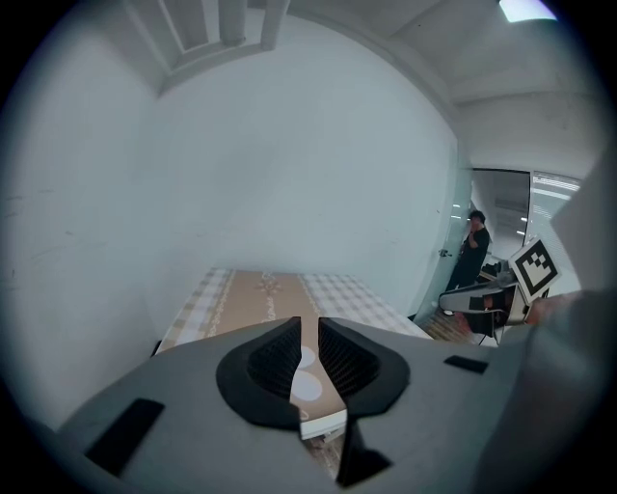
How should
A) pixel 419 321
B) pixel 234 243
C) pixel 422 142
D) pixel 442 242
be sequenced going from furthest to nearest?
pixel 419 321 > pixel 442 242 > pixel 422 142 > pixel 234 243

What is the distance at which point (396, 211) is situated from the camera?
3.242ft

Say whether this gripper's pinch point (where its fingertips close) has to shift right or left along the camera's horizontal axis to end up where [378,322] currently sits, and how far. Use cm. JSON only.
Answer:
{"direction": "right", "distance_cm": 22.8}

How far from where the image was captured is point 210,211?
1.977 feet

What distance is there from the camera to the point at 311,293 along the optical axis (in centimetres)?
57.0

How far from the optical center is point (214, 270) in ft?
1.845

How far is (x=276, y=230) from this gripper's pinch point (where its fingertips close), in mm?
660

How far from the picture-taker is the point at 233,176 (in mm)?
607

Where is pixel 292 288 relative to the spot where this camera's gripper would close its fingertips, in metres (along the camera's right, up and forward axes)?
(-0.082, -0.117, 0.466)

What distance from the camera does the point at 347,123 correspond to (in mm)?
715

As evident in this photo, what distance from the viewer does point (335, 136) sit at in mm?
714

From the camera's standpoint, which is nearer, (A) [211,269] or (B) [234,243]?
(A) [211,269]

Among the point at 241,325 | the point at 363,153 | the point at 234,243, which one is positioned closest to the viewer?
the point at 241,325

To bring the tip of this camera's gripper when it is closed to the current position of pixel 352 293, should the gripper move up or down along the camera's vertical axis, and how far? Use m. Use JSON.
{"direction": "down", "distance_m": 0.157}

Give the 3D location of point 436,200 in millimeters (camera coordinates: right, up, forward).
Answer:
(1266, 475, 1165)

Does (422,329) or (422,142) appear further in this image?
(422,329)

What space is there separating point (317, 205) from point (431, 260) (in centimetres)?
146.2

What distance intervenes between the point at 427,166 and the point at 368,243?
991mm

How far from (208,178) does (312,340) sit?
783 mm

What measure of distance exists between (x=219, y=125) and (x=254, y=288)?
2.581ft

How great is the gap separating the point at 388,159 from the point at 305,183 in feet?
2.141

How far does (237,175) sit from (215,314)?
601mm

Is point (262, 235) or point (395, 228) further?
point (395, 228)

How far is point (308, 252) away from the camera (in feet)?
2.671

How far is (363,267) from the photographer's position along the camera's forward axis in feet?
3.250

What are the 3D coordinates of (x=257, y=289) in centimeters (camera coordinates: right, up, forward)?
(-19.7, -16.0, 51.3)

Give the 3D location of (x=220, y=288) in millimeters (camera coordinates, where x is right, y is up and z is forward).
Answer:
(-324, -146, 463)
